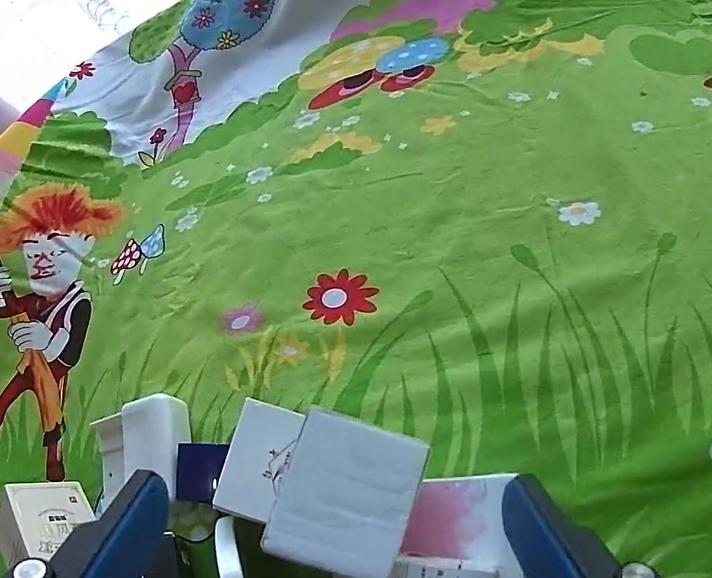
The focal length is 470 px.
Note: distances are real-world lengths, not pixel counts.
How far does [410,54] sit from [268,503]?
0.31 meters

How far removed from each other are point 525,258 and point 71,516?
0.888ft

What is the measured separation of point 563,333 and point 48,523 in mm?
270

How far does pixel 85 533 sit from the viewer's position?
7.5 centimetres

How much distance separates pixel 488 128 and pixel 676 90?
4.96 inches

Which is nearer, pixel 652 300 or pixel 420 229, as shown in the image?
pixel 652 300

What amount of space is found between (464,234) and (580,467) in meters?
0.12

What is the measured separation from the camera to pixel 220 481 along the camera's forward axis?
0.14 metres

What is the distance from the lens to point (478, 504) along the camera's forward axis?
0.442 ft

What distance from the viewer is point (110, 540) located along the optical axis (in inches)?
2.92

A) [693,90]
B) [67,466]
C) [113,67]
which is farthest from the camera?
[113,67]

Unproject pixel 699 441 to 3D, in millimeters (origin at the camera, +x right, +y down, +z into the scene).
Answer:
(133, 54, 139)

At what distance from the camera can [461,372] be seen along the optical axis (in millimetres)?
194

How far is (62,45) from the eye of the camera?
1.592 ft

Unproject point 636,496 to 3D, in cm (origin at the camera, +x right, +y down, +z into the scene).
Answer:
(10.6, 7.4, 14.1)

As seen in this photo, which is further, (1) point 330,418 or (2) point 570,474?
(2) point 570,474

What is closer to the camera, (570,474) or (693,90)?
(570,474)

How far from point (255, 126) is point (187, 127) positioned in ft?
0.32

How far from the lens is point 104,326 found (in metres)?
0.31

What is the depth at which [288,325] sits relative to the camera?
0.795ft

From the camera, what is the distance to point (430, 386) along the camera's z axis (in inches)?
7.75

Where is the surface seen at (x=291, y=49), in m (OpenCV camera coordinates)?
(-0.056, -0.223, 0.394)

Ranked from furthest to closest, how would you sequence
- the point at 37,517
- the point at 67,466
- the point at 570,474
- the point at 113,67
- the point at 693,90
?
1. the point at 113,67
2. the point at 67,466
3. the point at 693,90
4. the point at 37,517
5. the point at 570,474
